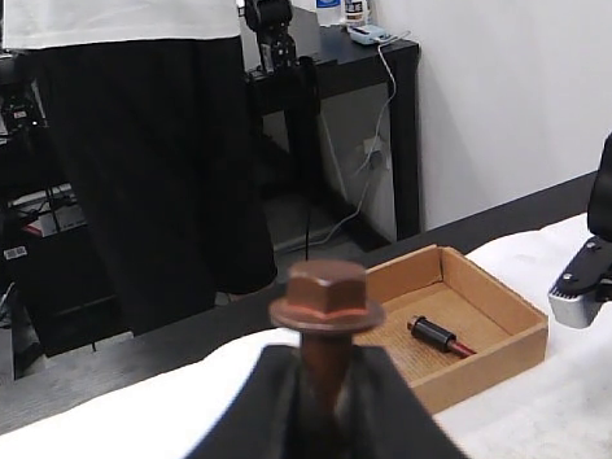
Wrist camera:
the depth at the point at <445, 327>? That's 59.3 centimetres.
What distance separates the point at <49, 278> from the camera? I'd say 173.4 centimetres.
Tell me the distance between the camera and the point at <450, 228>. Roughly 74.6 centimetres from the viewpoint.
Which is nearest the camera out of the point at <64, 253> and the point at <236, 352>? The closer one is the point at <236, 352>.
what is distance of the point at <114, 442> to the camera Approximately 52.9 centimetres.
